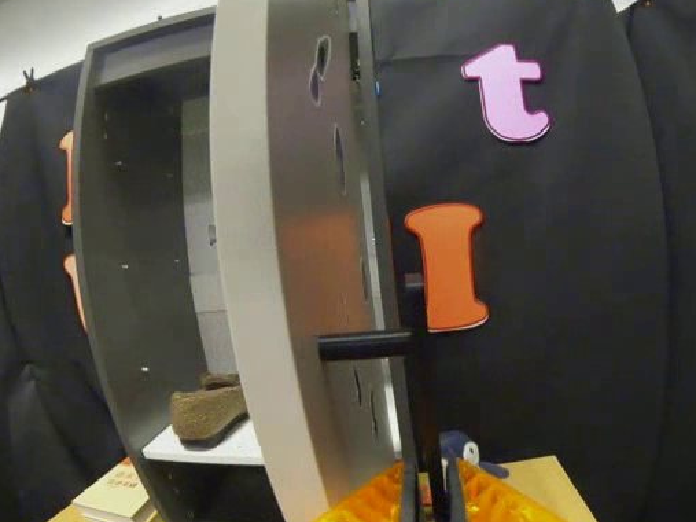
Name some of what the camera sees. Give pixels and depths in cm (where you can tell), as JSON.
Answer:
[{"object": "cabinet", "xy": [140, 260], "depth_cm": 62.6}, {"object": "dark handle", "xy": [396, 349]}, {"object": "pale shelf", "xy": [216, 445], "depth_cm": 51.9}]

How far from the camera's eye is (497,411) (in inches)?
35.84

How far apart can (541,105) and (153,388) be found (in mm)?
948

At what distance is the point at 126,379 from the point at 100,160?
33.1 cm

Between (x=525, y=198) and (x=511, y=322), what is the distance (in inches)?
11.80

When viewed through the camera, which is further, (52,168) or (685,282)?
(52,168)

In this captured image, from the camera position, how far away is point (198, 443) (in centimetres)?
51.1

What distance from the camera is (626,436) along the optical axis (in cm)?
83.9

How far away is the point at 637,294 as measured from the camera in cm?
81.9

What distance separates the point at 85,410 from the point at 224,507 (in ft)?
2.194

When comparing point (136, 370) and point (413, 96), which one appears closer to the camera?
point (136, 370)

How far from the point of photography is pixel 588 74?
821mm

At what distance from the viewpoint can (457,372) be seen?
92.6cm

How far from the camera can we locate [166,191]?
2.389 feet

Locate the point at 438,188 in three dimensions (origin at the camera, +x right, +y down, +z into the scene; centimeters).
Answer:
(18.3, -17.2, 90.4)

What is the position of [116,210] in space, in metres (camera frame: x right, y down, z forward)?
(-0.328, -0.081, 0.569)

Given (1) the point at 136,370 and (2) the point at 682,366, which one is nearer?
(1) the point at 136,370

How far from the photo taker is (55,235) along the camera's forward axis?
41.51 inches
